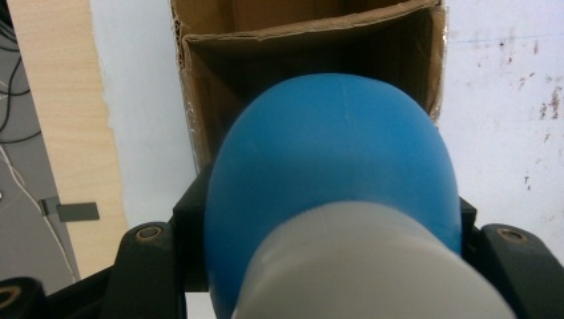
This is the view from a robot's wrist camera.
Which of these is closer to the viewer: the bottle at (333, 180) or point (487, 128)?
bottle at (333, 180)
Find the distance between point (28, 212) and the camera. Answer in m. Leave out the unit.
1.011
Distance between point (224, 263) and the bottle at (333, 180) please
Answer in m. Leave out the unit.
0.039
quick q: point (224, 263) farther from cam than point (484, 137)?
No
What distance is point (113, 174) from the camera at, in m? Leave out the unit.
0.312
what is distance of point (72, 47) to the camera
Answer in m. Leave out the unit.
0.282
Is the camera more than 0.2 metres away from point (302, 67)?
Yes
